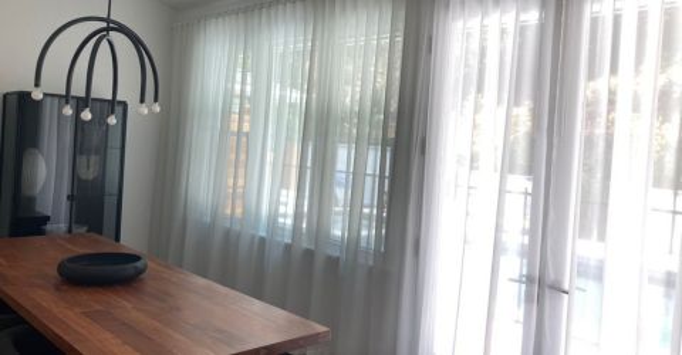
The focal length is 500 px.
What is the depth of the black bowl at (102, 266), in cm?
198.3
